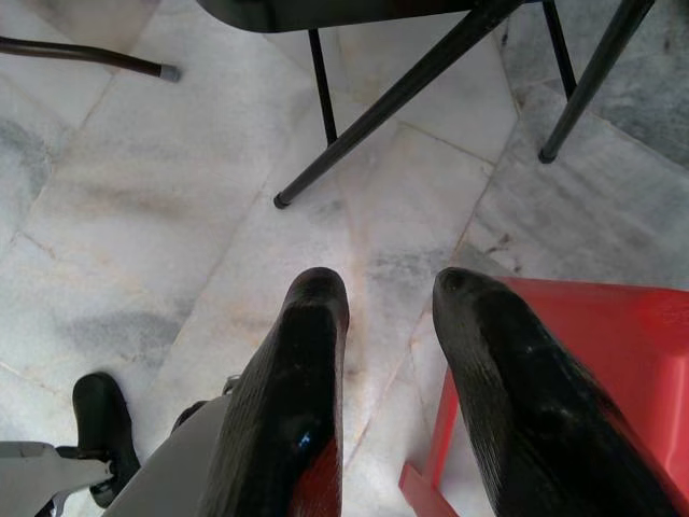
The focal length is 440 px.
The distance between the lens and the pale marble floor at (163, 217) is 0.670 meters.
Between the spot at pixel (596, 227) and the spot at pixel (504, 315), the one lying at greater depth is the spot at pixel (596, 227).
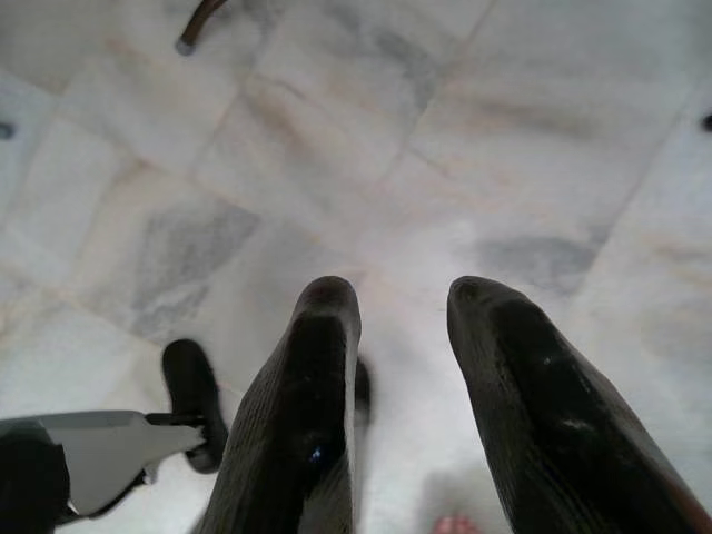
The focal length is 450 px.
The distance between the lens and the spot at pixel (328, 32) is 0.704 meters.
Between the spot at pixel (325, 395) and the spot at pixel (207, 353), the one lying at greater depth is the spot at pixel (207, 353).
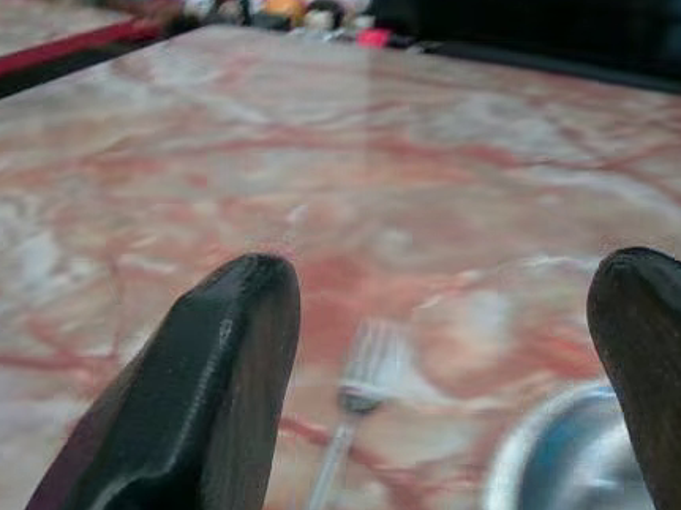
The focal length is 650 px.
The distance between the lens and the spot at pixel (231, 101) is 0.642 meters.
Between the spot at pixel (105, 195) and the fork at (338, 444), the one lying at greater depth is the spot at pixel (105, 195).
